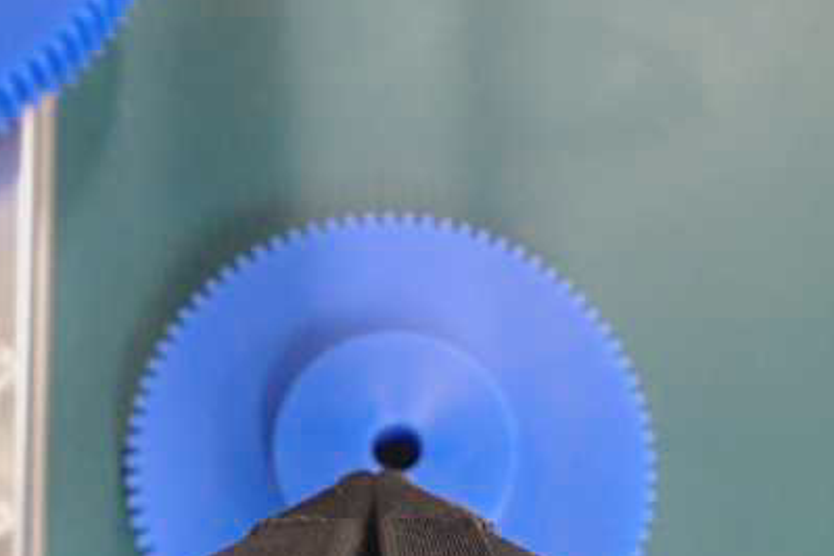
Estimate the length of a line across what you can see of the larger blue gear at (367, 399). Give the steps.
Actual span ≈ 12.1 cm
Opposite edges: (138, 392), (644, 408)
Apparent span = √((644 - 138)² + (408 - 392)²) = 506 px
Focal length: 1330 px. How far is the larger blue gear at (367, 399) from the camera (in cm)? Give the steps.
Distance = focal length × actual span / apparent span = 1330 × 12.1 / 506 = 31.8 cm
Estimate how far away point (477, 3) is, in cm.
36.2
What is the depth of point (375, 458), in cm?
30.7
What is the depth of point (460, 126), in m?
0.35
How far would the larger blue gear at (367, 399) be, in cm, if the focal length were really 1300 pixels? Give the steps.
Distance = focal length × actual span / apparent span = 1300 × 12.1 / 506 = 31.1 cm
